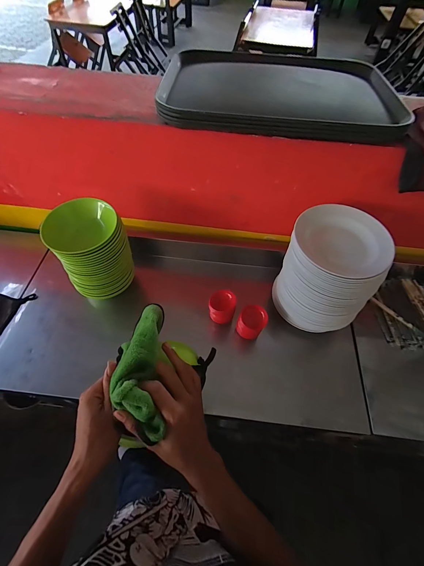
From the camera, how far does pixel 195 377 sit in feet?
1.26

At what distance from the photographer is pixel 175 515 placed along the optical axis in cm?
41.3

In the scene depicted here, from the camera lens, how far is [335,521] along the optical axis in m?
1.17

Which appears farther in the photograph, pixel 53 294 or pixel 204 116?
pixel 53 294

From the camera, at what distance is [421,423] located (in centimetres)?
56.4

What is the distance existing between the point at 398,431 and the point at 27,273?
113.5cm

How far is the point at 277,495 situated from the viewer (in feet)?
4.20

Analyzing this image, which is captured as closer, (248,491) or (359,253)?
(359,253)

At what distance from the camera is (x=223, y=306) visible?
71.5cm

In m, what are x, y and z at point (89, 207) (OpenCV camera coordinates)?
(-0.303, -0.185, 0.654)

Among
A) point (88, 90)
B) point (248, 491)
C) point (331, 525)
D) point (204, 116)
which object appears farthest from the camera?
point (248, 491)

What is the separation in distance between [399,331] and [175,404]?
29.82 inches

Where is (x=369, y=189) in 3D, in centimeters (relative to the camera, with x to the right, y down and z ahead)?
(39.3, -23.4, 66.2)

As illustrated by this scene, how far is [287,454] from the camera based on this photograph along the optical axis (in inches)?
51.71

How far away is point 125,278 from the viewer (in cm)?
76.9

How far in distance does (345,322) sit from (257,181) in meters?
0.44

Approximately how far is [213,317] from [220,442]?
0.97 m

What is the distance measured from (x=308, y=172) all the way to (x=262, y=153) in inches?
4.93

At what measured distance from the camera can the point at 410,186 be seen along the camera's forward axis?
25.10 inches

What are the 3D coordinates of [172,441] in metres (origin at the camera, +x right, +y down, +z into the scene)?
(-0.049, 0.198, 0.331)

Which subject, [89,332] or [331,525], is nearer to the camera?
[89,332]

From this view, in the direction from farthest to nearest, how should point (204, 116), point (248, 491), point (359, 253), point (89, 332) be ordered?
point (248, 491) > point (89, 332) > point (359, 253) > point (204, 116)

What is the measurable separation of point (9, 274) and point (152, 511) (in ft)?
2.77
